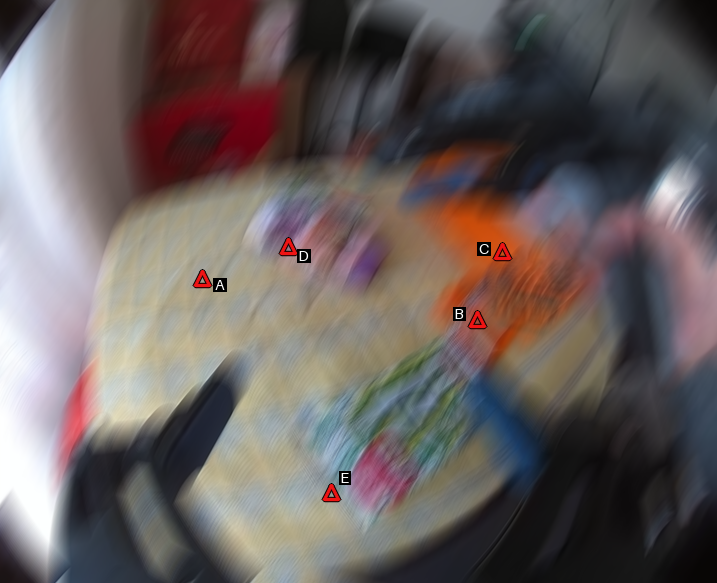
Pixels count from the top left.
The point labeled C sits 9.7 inches from the camera.
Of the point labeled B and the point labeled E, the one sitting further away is the point labeled B.
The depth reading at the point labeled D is 8.9 inches.
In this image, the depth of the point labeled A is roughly 8.2 inches.
